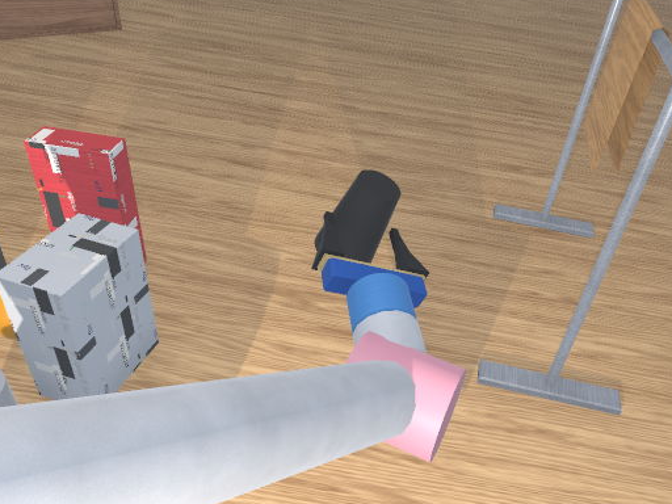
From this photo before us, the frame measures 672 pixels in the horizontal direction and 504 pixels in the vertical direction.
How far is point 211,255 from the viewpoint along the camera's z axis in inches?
31.38

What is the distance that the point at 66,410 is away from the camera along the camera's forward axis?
0.246 meters

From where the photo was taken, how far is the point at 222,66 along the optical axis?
4.401 feet

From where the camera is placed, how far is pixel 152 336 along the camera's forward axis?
2.132ft

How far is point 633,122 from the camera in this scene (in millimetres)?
558

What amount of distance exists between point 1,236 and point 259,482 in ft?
2.092

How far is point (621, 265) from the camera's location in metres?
0.836

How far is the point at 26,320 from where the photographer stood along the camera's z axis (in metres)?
0.532

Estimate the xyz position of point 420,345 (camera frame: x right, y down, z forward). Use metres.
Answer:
(0.077, 0.085, 0.516)

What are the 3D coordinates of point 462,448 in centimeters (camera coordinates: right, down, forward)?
(12.9, 19.9, 57.1)

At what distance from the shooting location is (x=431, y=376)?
46.8 centimetres

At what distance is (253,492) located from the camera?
52.6 cm

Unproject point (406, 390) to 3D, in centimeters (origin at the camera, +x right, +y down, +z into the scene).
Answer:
(5.6, 10.9, 44.9)
